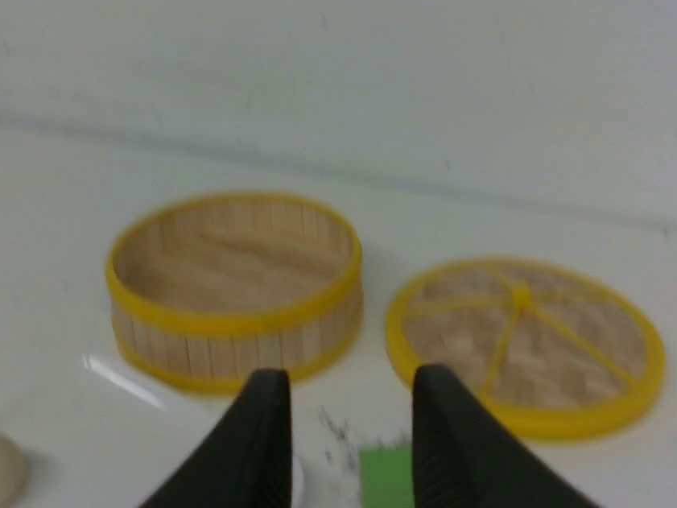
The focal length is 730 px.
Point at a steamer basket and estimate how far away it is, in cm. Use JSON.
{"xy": [232, 269], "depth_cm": 67.6}
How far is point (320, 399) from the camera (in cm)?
56.1
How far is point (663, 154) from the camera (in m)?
0.761
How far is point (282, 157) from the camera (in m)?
0.944
